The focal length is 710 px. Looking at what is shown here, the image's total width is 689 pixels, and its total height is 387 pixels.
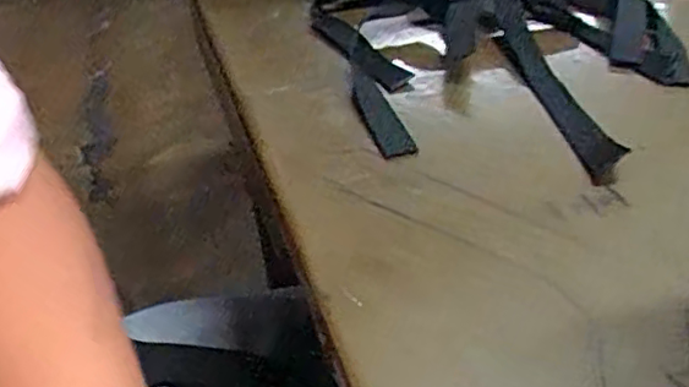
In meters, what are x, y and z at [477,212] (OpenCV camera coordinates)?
(0.056, 0.008, 0.296)

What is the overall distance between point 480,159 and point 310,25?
0.563 feet

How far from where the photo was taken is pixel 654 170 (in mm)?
320

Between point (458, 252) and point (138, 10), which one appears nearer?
point (458, 252)

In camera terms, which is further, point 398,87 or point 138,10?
point 138,10

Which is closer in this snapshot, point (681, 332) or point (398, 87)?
point (681, 332)

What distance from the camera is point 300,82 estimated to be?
0.40 meters

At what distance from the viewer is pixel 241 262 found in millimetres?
422

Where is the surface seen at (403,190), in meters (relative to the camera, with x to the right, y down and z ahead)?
(0.025, -0.001, 0.309)

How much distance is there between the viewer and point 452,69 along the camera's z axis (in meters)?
0.38

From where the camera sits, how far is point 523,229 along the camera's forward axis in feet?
0.94

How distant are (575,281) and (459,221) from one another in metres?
0.05

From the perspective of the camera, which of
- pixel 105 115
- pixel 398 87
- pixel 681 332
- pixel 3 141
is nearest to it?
pixel 681 332

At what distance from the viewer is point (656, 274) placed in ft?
0.88

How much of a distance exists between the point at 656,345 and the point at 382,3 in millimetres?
262

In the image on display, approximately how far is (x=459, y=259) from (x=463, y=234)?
0.56 inches

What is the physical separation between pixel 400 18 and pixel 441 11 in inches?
0.92

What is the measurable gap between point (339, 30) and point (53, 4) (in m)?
0.22

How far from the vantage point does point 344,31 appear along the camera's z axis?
42.8 centimetres

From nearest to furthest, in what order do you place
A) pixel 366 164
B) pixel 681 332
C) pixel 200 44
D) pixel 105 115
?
1. pixel 681 332
2. pixel 366 164
3. pixel 200 44
4. pixel 105 115

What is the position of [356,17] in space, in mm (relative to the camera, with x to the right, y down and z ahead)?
(7, -106, 433)

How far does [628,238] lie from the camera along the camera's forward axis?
11.01 inches

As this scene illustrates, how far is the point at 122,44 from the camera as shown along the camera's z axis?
49.3 centimetres
